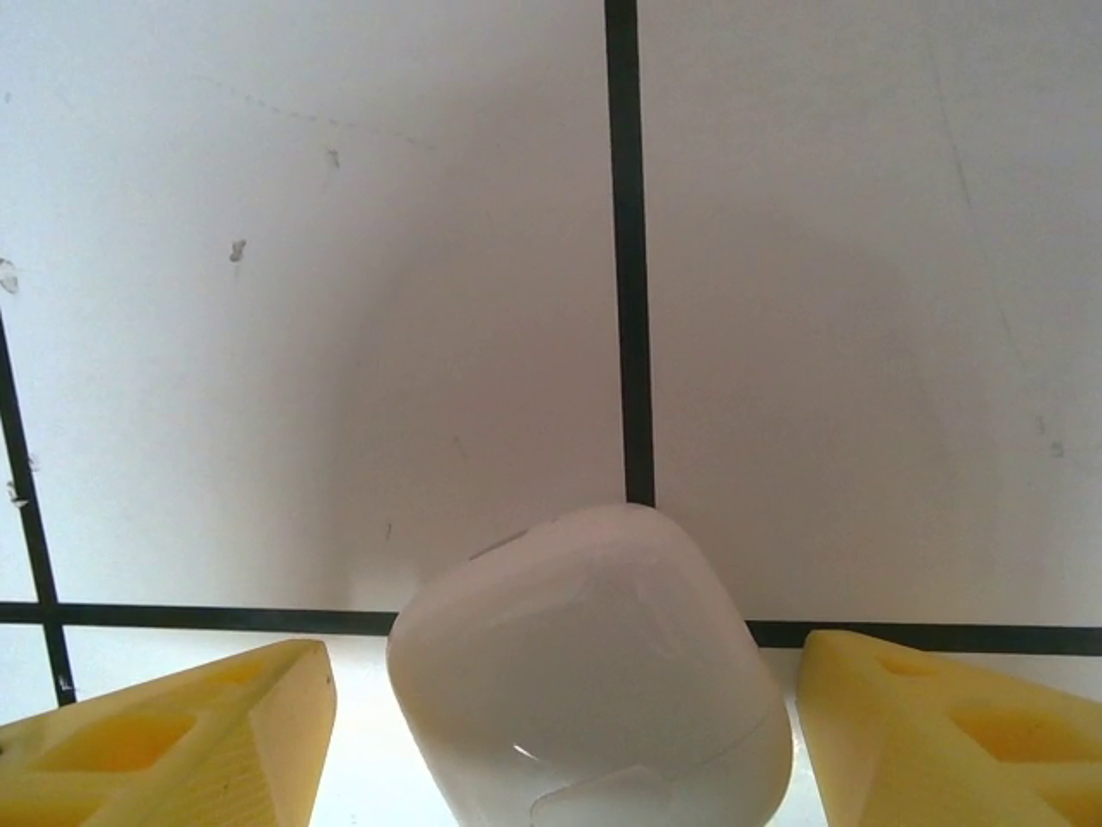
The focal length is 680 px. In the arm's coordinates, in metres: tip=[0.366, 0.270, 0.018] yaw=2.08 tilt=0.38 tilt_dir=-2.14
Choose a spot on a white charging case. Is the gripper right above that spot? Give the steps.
White charging case: at (579, 676)
Where the gripper would land: (565, 671)
Gap right in the picture ≈ 0.004 m
Gap up in the picture ≈ 0.005 m
Picture right, in the arm's axes = (cos(yaw), sin(yaw)) = (cos(2.08), sin(2.08)) = (-0.487, 0.873)
Picture up, in the arm's axes = (-sin(yaw), cos(yaw)) = (-0.873, -0.487)
Move = gap right × picture right + gap up × picture up = 0.004 × (-0.487, 0.873) + 0.005 × (-0.873, -0.487) = (-0.006, 0.001) m
New position = tip + move = (0.366, 0.270) + (-0.006, 0.001) = (0.360, 0.271) m
Distance to move = √((-0.006)² + 0.001²) = 0.006 m
Lined up (within 0.02 m)? 0.006 < 0.02, so yes
